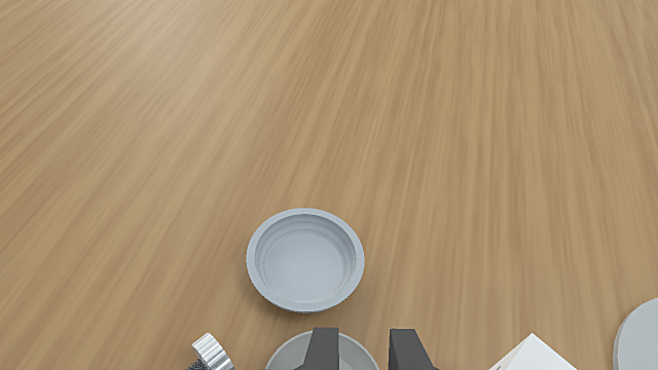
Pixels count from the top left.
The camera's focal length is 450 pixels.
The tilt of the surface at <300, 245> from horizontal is 0°.
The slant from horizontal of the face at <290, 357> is 40°.
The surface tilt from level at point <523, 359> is 0°.
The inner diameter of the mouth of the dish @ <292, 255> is 4.9cm.
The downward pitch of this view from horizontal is 50°.
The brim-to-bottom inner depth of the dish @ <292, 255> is 1.0cm.
